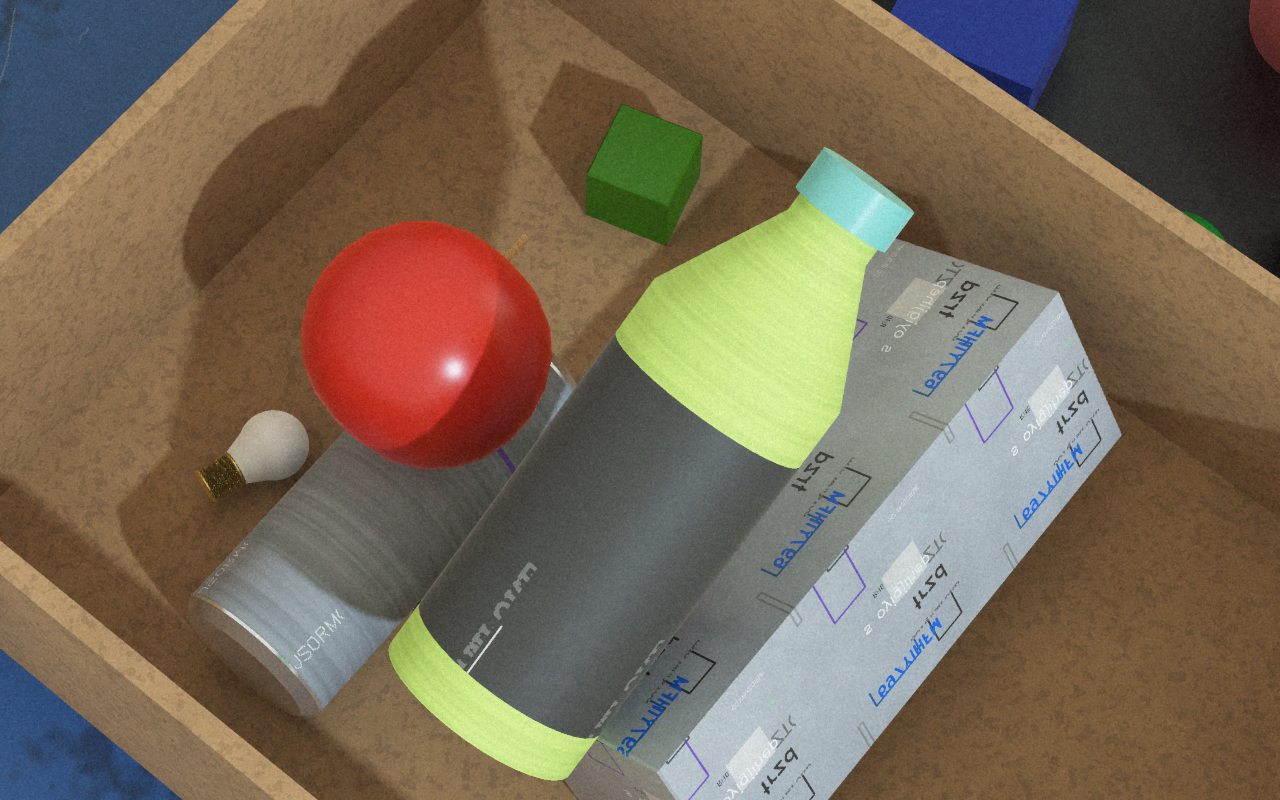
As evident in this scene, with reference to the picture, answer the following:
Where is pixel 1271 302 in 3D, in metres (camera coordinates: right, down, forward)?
(0.183, -0.028, 0.825)

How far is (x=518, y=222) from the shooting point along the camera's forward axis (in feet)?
3.155

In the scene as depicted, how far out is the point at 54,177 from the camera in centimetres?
96.9

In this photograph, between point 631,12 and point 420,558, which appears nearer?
point 420,558

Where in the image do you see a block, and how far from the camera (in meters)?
(643, 174), 0.936 meters

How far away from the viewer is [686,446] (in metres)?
0.749

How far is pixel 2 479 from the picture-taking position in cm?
91.2

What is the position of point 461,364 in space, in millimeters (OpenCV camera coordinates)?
(-51, -10, 809)

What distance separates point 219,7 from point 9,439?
0.187 metres

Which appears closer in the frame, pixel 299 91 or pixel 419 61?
pixel 299 91

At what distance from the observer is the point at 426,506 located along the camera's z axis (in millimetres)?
867

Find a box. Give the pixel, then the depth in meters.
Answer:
(870,542), 0.822 meters

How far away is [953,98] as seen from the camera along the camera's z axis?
85.9 cm

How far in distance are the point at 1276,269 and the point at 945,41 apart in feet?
0.445

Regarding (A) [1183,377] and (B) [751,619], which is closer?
(B) [751,619]

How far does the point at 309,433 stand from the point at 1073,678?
0.258 metres

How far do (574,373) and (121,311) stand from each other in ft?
0.487

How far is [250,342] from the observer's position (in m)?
0.942

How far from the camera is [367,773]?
2.896ft
